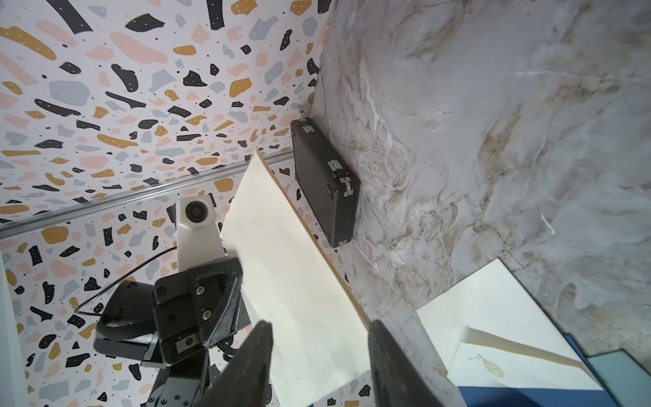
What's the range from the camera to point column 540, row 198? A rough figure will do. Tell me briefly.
The camera depth at point column 540, row 198 is 190 mm.
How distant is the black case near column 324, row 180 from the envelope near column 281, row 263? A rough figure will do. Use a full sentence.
The distance of the envelope near column 281, row 263 from the black case near column 324, row 180 is about 379 mm.
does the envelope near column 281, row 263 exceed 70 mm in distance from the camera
Yes.
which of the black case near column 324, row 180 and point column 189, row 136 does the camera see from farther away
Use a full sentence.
Looking at the black case near column 324, row 180 and point column 189, row 136, the one further back is point column 189, row 136.
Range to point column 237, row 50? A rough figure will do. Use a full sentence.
Relative to the camera, point column 237, row 50 sits at a depth of 433 mm.
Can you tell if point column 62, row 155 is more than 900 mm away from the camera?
No.
